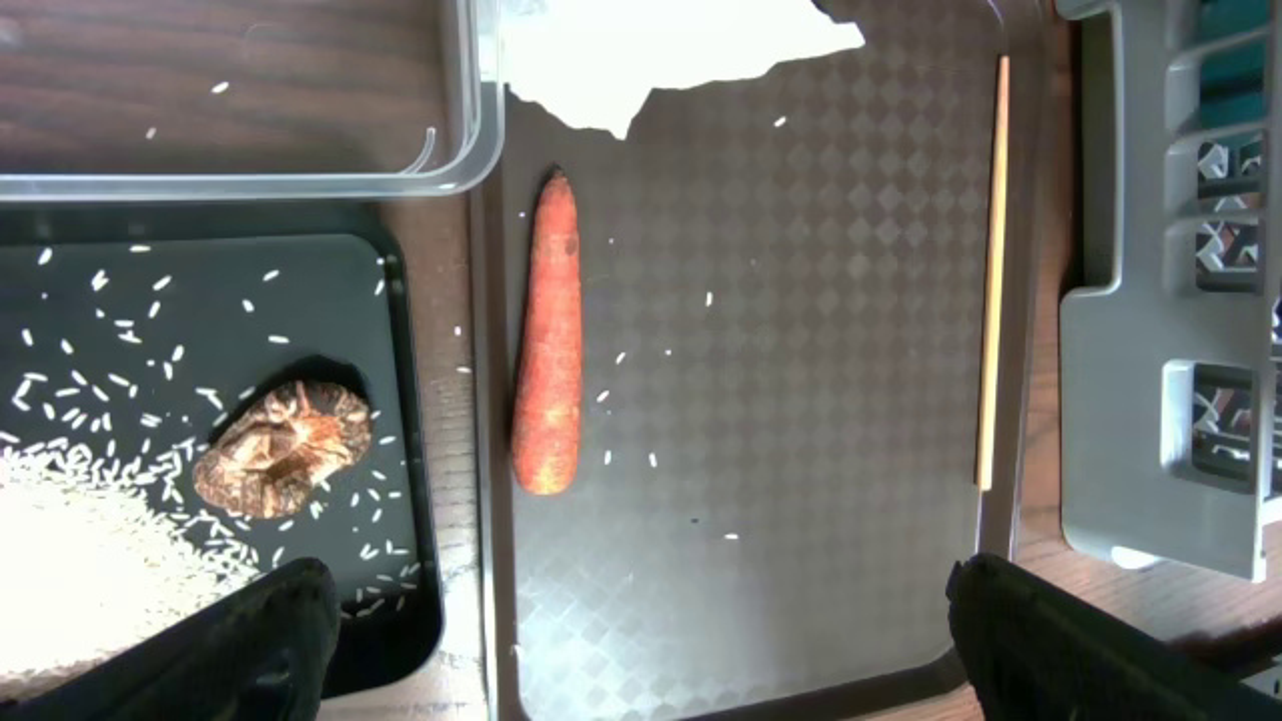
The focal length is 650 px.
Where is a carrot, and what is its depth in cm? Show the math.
Location: (549, 343)
Edges: (542, 494), (564, 174)
Size in the image = √((564 - 542)² + (494 - 174)²) = 321 px
Actual size ≈ 13.9 cm
Depth = focal length · actual size / size in the image = 650 · 13.9 / 321 = 28.1 cm
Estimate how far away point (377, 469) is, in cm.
27.7
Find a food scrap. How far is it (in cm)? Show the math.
Location: (281, 445)
Edges: (248, 408), (313, 487)
Size in the image = √((313 - 248)² + (487 - 408)²) = 102 px
Actual size ≈ 3.9 cm
Depth = focal length · actual size / size in the image = 650 · 3.9 / 102 = 24.9 cm
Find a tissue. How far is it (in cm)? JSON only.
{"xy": [662, 49], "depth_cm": 26.5}
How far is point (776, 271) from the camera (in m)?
0.325
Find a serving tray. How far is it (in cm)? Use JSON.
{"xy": [842, 401], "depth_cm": 34.6}
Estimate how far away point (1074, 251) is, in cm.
38.4
